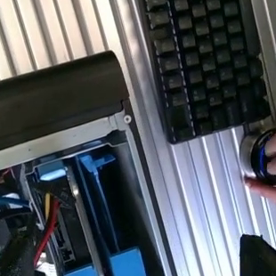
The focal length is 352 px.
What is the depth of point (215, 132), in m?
0.421
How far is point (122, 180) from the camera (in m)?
0.278
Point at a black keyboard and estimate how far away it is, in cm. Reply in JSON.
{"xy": [195, 8], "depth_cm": 36.7}
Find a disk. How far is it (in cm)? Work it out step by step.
Position in the image: (249, 154)
Edges: (255, 133), (264, 183)
Size in the image = √((264 - 255)² + (183 - 133)²) = 51 px
Real size ≈ 5.9 cm
Depth = focal length · real size / size in the image = 352 · 5.9 / 51 = 40.7 cm
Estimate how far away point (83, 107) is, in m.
0.209
